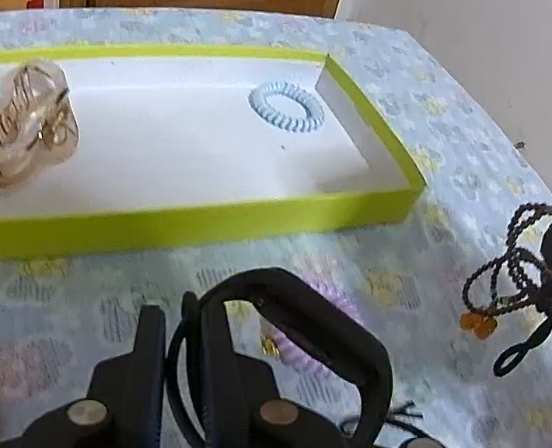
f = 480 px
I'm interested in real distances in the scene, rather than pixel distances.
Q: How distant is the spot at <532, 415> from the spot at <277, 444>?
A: 23.1 centimetres
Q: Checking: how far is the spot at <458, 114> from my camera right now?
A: 41.2 centimetres
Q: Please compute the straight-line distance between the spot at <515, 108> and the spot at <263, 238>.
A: 113.9 centimetres
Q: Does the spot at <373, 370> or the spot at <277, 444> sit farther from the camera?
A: the spot at <373, 370>
